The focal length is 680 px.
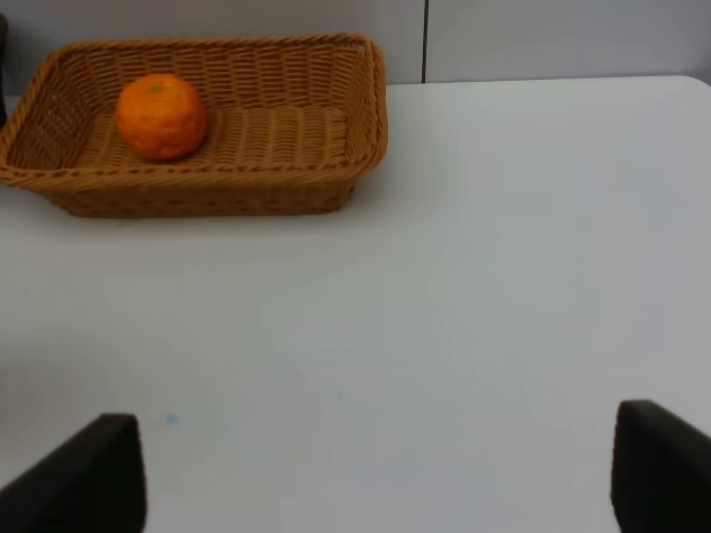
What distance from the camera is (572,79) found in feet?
2.22

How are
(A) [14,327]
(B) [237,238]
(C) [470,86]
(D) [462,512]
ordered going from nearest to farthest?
(D) [462,512]
(A) [14,327]
(B) [237,238]
(C) [470,86]

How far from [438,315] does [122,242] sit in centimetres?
25.8

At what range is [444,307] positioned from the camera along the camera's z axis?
48.4 cm

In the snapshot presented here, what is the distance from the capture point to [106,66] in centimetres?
60.7

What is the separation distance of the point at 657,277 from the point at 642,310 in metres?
0.04

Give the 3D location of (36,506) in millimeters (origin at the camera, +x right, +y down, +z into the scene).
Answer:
(-42, 32, 90)

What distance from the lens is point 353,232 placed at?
1.772 ft

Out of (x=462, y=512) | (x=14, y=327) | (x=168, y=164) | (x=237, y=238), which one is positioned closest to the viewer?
(x=462, y=512)

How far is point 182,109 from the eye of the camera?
56.6 centimetres

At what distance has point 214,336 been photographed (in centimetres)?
47.3

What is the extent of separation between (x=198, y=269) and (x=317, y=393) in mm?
148

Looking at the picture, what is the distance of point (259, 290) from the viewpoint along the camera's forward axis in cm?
50.1

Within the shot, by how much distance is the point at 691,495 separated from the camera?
9.9 centimetres

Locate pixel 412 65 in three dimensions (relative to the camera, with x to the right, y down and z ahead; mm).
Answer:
(55, -195, 661)

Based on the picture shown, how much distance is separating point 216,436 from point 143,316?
0.12 meters

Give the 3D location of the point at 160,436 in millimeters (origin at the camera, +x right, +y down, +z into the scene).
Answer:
(-121, 105, 421)

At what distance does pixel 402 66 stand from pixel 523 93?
121 mm

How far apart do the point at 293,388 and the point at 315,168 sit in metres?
0.16

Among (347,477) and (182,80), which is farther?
(182,80)

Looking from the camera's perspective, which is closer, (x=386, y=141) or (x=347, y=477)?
(x=347, y=477)

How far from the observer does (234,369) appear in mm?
454

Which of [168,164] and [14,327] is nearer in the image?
[14,327]
